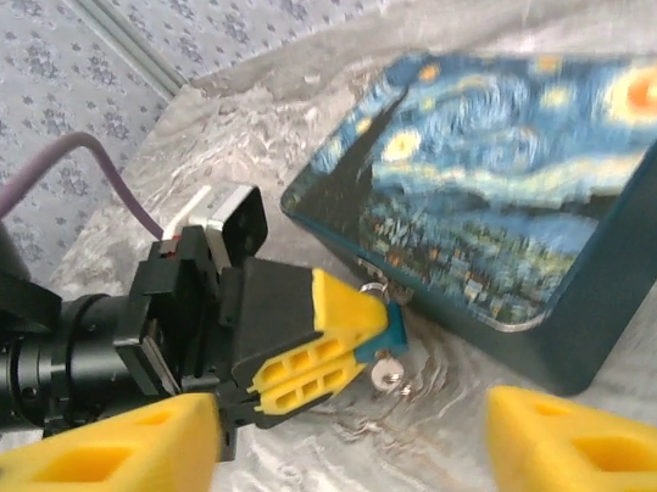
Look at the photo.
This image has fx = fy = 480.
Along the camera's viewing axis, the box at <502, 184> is 19.2cm out.
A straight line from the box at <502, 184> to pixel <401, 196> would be 4.8cm long.
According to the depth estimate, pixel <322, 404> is 27.6cm from the camera.
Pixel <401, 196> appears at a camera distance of 22.3cm.
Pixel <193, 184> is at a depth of 54.3cm.
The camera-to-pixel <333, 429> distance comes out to 26.3cm.
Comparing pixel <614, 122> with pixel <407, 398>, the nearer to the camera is pixel <614, 122>.
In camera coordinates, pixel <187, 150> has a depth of 61.3cm.
